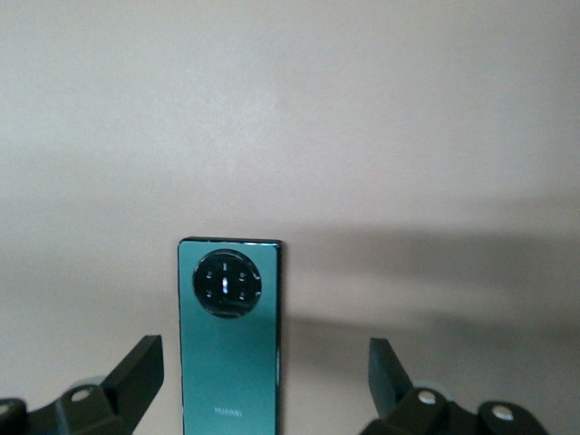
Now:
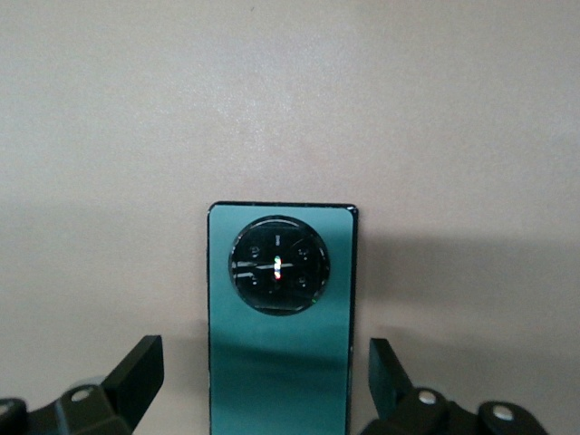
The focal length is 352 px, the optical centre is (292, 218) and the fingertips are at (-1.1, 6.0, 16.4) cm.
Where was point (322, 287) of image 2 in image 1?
[255, 299]
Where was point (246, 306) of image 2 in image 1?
[205, 312]
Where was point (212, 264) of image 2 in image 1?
[181, 283]
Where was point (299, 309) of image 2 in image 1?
[240, 314]
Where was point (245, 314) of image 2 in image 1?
[204, 317]
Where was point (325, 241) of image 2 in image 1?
[258, 267]
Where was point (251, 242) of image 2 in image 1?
[207, 268]
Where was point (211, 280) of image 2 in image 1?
[181, 294]
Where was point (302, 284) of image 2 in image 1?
[242, 297]
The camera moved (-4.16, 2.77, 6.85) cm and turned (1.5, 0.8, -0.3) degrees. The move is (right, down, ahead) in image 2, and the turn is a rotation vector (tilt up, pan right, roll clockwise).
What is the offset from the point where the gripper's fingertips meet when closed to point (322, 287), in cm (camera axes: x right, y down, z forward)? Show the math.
Match in image 1: (255, 299)
Lens distortion: small
Corrected for the turn = (255, 299) rotated by (-1.5, -0.8, 0.3) degrees = (249, 309)
Disparity in x = 249 - 322 = -73 px
Pixels from centre = 249 - 292 = -43 px
Depth = (focal length * move right - pixels from centre * move ahead) / disparity = (352 * (-4.16) - (-43) * 6.85) / (-73) = (-1464.32 - (-294.55)) / (-73) = -1169.77 / (-73) = 16.0 cm
Right of the camera = (x - centre x) * depth / focal length = (322 - 292) * 16.0 / 352 = 1.4 cm
Down from the camera = (y - centre y) * depth / focal length = (287 - 218) * 16.0 / 352 = 3.1 cm
From the fingertips = (right, down, depth) - fingertips = (1.4, 3.1, 16.0) - (-1.1, 6.0, 16.4) = (2.5, -2.9, -0.4) cm
Between the fingers? no
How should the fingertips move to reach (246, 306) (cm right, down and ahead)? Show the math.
Match in image 1: (205, 312)
Lens distortion: small
Corrected for the turn = (205, 312) rotated by (-1.5, -0.8, 0.3) degrees = (199, 322)
Disparity in x = 199 - 246 = -47 px
Pixels from centre = 199 - 292 = -93 px
Depth = (focal length * move right - pixels from centre * move ahead) / disparity = (352 * (-4.16) - (-93) * 6.85) / (-47) = (-1464.32 - (-637.05)) / (-47) = -827.27 / (-47) = 17.6 cm
Right of the camera = (x - centre x) * depth / focal length = (246 - 292) * 17.6 / 352 = -2.3 cm
Down from the camera = (y - centre y) * depth / focal length = (306 - 218) * 17.6 / 352 = 4.4 cm
From the fingertips = (right, down, depth) - fingertips = (-2.3, 4.4, 17.6) - (-1.1, 6.0, 16.4) = (-1.2, -1.6, 1.2) cm
Between the fingers? maybe
